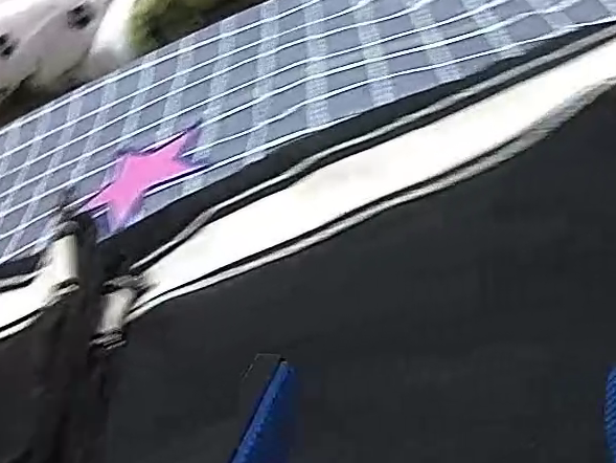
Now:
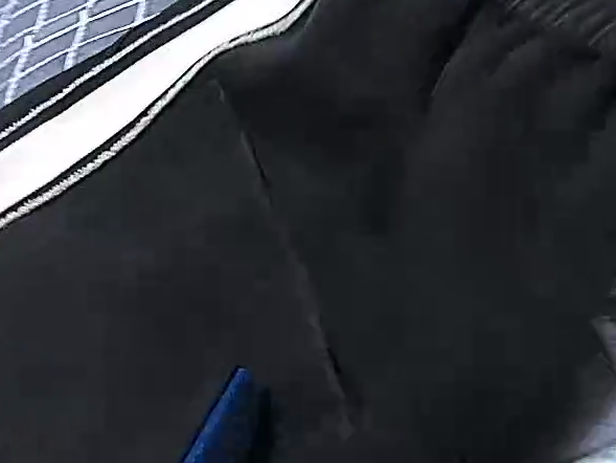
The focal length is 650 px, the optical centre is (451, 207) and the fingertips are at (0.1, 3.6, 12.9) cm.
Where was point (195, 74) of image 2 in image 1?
[586, 102]
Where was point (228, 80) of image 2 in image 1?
out of view
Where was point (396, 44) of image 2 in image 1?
out of view
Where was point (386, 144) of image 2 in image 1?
out of view
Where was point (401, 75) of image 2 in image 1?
out of view
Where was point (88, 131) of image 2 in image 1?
[467, 140]
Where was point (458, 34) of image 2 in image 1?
out of view
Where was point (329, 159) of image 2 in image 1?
out of view
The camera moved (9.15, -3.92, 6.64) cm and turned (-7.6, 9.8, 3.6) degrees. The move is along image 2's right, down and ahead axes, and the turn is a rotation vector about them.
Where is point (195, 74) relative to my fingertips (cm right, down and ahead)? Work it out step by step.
Same point in image 1: (586, 102)
Lens distortion: too large to triangulate
Depth ≈ 20.3 cm
Right of the camera ≈ -8.6 cm
Down from the camera ≈ -4.4 cm
From the fingertips = (right, down, depth) - fingertips = (-8.6, -4.4, 20.3) - (0.1, 3.6, 12.9) = (-8.7, -8.0, 7.4) cm
Between the fingers? no
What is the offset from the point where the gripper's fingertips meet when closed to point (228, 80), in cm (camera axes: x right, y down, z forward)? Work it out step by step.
Same point in image 1: out of view, so can't triangulate
Depth ≈ 19.5 cm
Right of the camera ≈ -7.1 cm
Down from the camera ≈ -4.0 cm
From the fingertips = (right, down, depth) - fingertips = (-7.1, -4.0, 19.5) - (0.1, 3.6, 12.9) = (-7.2, -7.6, 6.6) cm
Between the fingers? no
